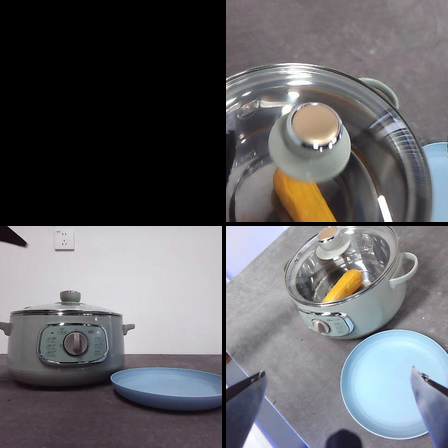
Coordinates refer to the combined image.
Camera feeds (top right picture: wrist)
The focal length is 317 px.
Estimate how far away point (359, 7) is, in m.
0.734
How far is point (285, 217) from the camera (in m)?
0.350
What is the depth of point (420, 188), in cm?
30.4
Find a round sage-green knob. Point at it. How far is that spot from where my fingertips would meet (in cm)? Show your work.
Where the fingertips would meet: pixel (343, 139), depth ≈ 13.3 cm
Round sage-green knob: pixel (310, 141), depth ≈ 24.7 cm
Ahead = object depth − fingertip depth = 24.7 − 13.3 = 11.4 cm
Right of the fingertips ≈ -2.6 cm
Down from the fingertips ≈ 2.4 cm
Total distance = √(ahead² + right² + down²) = √(11.4² + (-2.6)² + 2.4²) = 11.9 cm
